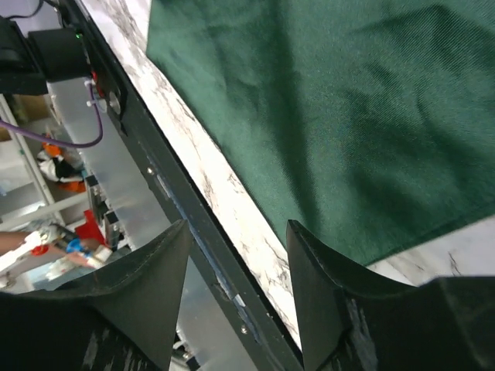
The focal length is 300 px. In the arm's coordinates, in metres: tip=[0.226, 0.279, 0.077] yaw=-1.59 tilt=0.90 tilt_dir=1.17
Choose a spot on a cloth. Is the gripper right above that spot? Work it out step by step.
Cloth: at (348, 111)
Spot straight below the gripper: (312, 185)
Error right in the picture ≈ 0.016 m
Error up in the picture ≈ 0.049 m
Picture right, in the arm's axes = (cos(yaw), sin(yaw)) = (cos(-1.59), sin(-1.59)) = (-0.019, -1.000)
Picture up, in the arm's axes = (-sin(yaw), cos(yaw)) = (1.000, -0.019)
Move = error right * picture right + error up * picture up = 0.016 * (-0.019, -1.000) + 0.049 * (1.000, -0.019) = (0.049, -0.017) m
New position = tip + move = (0.226, 0.279) + (0.049, -0.017) = (0.275, 0.262) m
Length of the move = sqrt(0.049^2 + (-0.017)^2) = 0.052 m
Lined up (within 0.02 m)? 0.052 >= 0.02, so no
